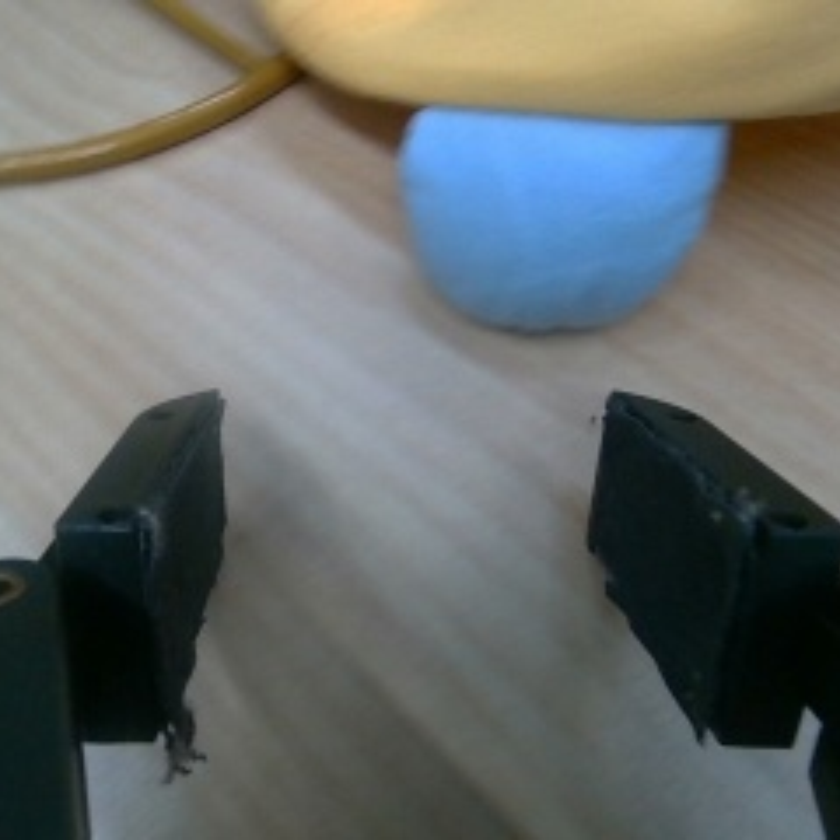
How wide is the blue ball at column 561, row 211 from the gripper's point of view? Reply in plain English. The span of the blue ball at column 561, row 211 from edge to edge is 4.3 cm.
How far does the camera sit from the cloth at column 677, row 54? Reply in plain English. The cloth at column 677, row 54 has a depth from the camera of 9.9 cm.
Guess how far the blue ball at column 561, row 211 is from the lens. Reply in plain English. Looking through the camera, the blue ball at column 561, row 211 is about 10.8 cm away.
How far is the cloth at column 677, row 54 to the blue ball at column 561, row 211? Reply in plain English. Going straight from the cloth at column 677, row 54 to the blue ball at column 561, row 211 covers 2.4 cm.
